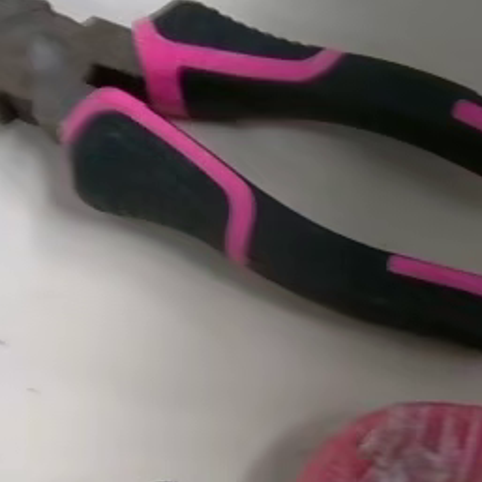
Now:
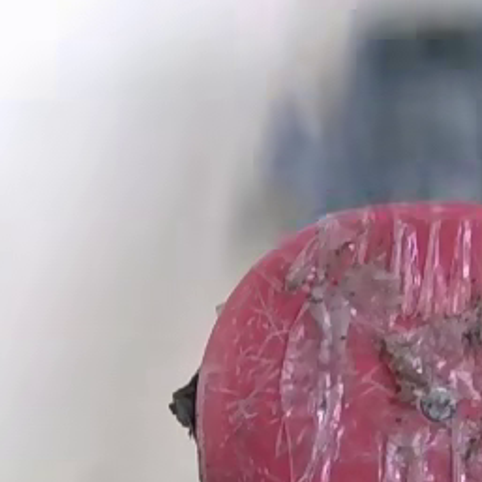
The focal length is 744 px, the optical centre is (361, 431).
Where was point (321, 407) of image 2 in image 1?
moved
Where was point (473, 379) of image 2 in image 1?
moved
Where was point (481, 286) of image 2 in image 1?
moved
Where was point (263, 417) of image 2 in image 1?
moved
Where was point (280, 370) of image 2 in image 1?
moved
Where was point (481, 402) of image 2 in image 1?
moved
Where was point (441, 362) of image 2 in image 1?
moved
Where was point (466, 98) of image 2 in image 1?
out of view
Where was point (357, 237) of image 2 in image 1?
moved
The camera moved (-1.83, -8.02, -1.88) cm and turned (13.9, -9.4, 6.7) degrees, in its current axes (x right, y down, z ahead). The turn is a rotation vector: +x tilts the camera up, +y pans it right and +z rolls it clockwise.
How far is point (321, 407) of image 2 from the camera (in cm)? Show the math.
Match in image 1: it moved, so can't triangulate
Depth by eye: about 9.1 cm
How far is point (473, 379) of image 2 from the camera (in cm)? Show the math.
Match in image 1: it moved, so can't triangulate
Depth by eye: about 9.2 cm
